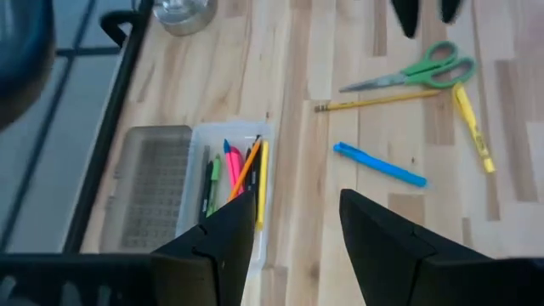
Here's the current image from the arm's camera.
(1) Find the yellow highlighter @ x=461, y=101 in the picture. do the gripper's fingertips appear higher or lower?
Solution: lower
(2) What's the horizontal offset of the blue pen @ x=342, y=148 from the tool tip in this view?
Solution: 9.2cm to the right
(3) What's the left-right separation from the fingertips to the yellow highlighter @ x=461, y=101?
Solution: 26.0cm to the right
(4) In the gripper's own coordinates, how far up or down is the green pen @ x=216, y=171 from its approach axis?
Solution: 11.7cm down
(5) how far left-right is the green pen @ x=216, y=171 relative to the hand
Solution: 10.3cm to the left
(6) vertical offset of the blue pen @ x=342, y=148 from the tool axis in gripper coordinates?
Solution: 7.5cm down
